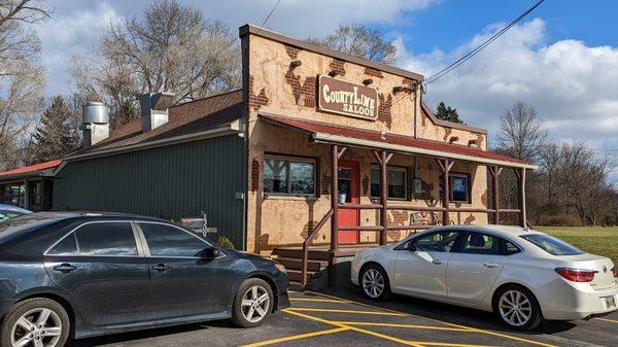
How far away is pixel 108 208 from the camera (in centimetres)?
1783

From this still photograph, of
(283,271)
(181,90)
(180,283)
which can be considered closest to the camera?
(180,283)

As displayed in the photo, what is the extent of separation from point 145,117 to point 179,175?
4929 mm

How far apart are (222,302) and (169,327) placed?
0.80m

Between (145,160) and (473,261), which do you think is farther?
(145,160)

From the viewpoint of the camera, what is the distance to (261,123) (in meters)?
12.9

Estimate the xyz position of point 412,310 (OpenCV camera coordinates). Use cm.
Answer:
(175, 231, 942)

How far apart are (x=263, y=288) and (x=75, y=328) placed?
2.57 metres

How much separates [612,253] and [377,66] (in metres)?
10.2

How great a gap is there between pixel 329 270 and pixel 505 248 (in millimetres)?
4021

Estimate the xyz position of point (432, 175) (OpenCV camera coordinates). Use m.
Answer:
(3.89, 0.07, 17.66)

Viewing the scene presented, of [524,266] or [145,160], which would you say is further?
[145,160]

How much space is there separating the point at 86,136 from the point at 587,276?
19047mm

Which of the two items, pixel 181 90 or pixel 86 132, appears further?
pixel 181 90

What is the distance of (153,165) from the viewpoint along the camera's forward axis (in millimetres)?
15500

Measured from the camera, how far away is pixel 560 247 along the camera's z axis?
28.3ft

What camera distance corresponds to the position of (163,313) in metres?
6.61

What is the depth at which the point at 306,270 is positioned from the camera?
11336 mm

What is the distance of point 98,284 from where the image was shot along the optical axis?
6.06m

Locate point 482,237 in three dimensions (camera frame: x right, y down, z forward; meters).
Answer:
(2.78, 1.02, 8.96)

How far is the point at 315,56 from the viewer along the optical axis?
14.2 m

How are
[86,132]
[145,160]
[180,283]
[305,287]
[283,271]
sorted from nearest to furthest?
[180,283]
[283,271]
[305,287]
[145,160]
[86,132]

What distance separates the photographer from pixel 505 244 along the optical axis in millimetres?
8633
